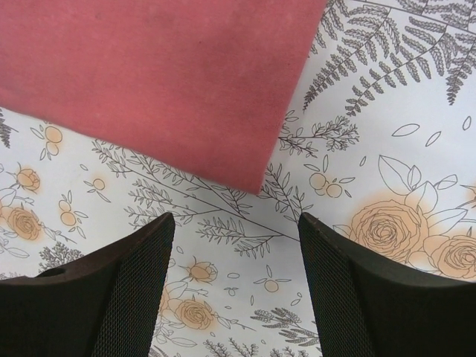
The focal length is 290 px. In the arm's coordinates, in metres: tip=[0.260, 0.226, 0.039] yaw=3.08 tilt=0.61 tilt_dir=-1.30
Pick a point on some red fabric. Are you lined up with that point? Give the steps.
Red fabric: at (184, 82)
Spot straight below the gripper: (246, 201)
Error right in the picture ≈ -0.030 m
Error up in the picture ≈ 0.067 m
Picture right, in the arm's axes = (cos(yaw), sin(yaw)) = (cos(3.08), sin(3.08)) = (-0.998, 0.062)
Picture up, in the arm's axes = (-sin(yaw), cos(yaw)) = (-0.062, -0.998)
Move = error right · picture right + error up · picture up = -0.030 · (-0.998, 0.062) + 0.067 · (-0.062, -0.998) = (0.026, -0.069) m
Goal = tip + move = (0.260, 0.226) + (0.026, -0.069) = (0.286, 0.157) m
Distance to move = √(0.026² + (-0.069)²) = 0.074 m
Lined up (within 0.02 m)? 0.074 ≥ 0.02, so no
